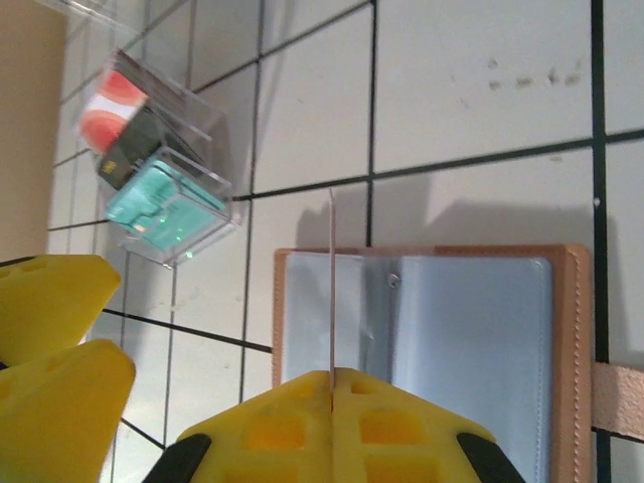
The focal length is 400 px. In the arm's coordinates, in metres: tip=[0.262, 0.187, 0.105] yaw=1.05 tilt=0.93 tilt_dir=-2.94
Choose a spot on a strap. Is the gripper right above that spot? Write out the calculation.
Strap: at (618, 386)
Spot straight below the gripper: (479, 359)
Offset right in the picture ≈ 0.044 m
Offset up in the picture ≈ -0.007 m
Picture right, in the arm's axes = (cos(yaw), sin(yaw)) = (cos(1.05), sin(1.05)) = (0.498, 0.867)
Picture up, in the arm's axes = (-sin(yaw), cos(yaw)) = (-0.867, 0.498)
Move = offset right × picture right + offset up × picture up = 0.044 × (0.498, 0.867) + (-0.007) × (-0.867, 0.498) = (0.028, 0.035) m
Goal = tip + move = (0.262, 0.187) + (0.028, 0.035) = (0.290, 0.222) m
Distance to move = √(0.028² + 0.035²) = 0.045 m
Lined up (within 0.02 m)? 0.045 ≥ 0.02, so no
